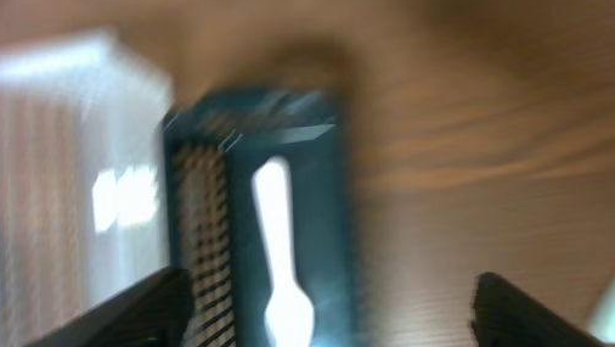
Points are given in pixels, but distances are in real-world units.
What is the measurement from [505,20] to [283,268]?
0.908ft

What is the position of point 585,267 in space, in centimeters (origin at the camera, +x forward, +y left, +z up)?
(28.9, -21.1, -7.1)

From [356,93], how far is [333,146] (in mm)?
51

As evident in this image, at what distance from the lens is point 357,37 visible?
0.34 m

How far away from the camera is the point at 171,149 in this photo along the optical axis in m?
0.29

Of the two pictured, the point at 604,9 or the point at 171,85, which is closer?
the point at 604,9

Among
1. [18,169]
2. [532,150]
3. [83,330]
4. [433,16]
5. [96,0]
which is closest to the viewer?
[83,330]

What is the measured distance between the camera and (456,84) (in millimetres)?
316

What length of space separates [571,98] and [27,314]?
1.731 ft

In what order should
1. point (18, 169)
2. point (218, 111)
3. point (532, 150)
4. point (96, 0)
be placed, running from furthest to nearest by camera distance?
point (96, 0)
point (18, 169)
point (532, 150)
point (218, 111)

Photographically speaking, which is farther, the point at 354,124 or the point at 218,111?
the point at 354,124

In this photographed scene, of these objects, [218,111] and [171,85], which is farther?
[171,85]

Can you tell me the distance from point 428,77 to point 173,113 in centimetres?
20.4

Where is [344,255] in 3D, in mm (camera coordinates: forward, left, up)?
(330, -31, -67)

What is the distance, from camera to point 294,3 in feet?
1.16

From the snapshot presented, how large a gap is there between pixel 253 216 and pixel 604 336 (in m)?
0.29

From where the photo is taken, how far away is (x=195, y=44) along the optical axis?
0.38 meters

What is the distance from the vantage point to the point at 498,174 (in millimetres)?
306

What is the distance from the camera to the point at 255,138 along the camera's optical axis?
349 millimetres

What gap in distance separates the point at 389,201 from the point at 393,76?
106 mm

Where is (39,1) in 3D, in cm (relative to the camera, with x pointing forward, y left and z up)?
(42.2, 28.3, 18.2)

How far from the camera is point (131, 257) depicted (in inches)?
14.98

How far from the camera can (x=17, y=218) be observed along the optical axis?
0.39m
